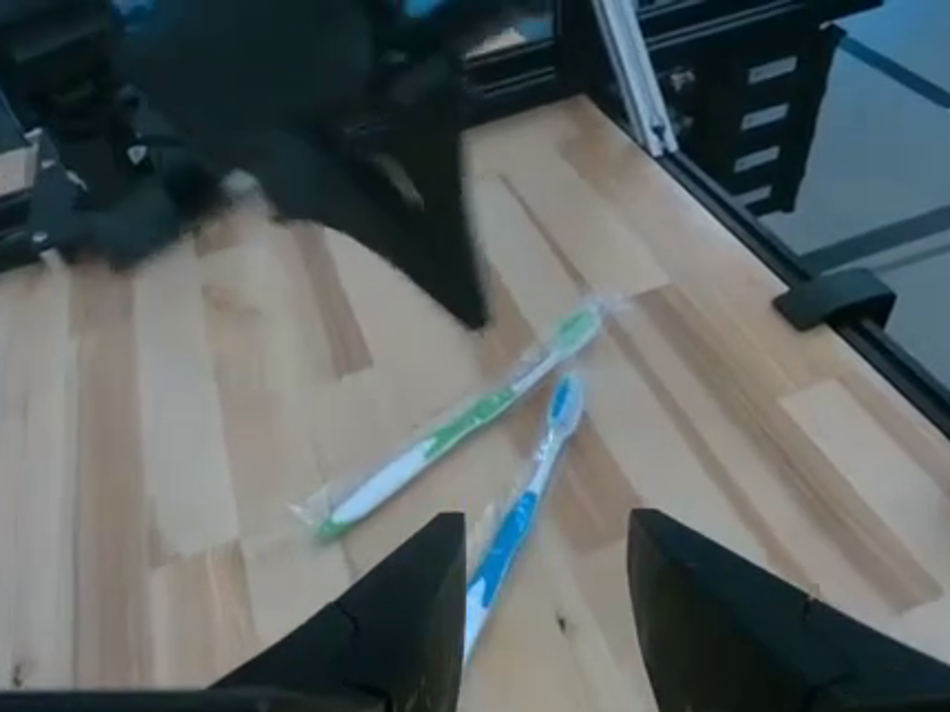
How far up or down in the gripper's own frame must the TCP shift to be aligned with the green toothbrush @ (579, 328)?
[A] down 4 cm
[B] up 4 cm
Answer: [A] down 4 cm
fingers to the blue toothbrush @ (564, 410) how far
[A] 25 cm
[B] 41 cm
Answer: [A] 25 cm
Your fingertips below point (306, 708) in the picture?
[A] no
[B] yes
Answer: [A] no
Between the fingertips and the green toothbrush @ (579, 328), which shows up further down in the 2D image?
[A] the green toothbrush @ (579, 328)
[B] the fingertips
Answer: [B] the fingertips
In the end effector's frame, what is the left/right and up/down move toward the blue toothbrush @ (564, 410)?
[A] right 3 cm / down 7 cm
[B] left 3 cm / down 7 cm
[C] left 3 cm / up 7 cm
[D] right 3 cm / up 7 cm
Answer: [A] right 3 cm / down 7 cm
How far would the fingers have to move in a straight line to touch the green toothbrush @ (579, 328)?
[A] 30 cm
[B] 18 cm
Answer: [A] 30 cm
